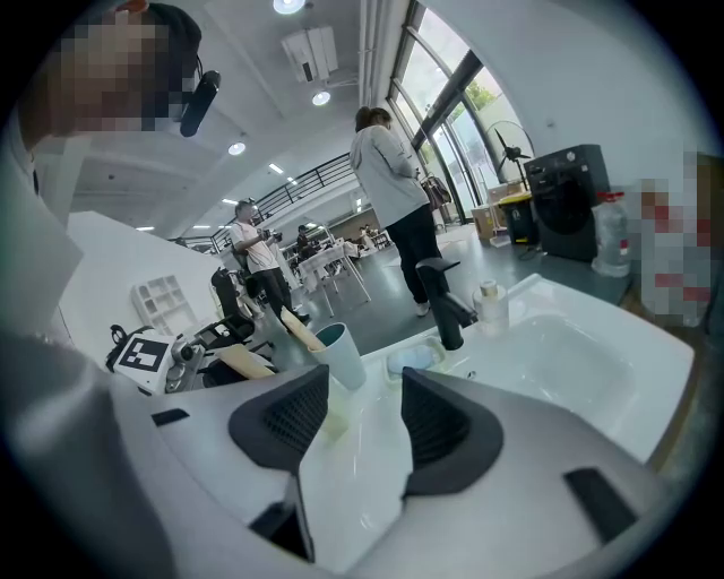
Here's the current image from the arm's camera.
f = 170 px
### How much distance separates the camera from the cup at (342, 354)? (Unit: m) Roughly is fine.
Approximately 0.3 m.

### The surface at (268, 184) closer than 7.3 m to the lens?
yep

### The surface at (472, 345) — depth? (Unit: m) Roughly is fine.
Looks like 0.3 m.

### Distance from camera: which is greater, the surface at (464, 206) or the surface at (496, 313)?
The surface at (464, 206), it's more distant.

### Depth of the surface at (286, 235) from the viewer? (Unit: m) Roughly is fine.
It's roughly 5.5 m from the lens.

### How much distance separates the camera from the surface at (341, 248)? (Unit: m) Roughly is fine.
Somewhere near 1.7 m.

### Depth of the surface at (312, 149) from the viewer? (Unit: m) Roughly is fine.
Estimated at 4.6 m.

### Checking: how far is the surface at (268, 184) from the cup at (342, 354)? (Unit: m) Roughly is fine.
Around 6.9 m.

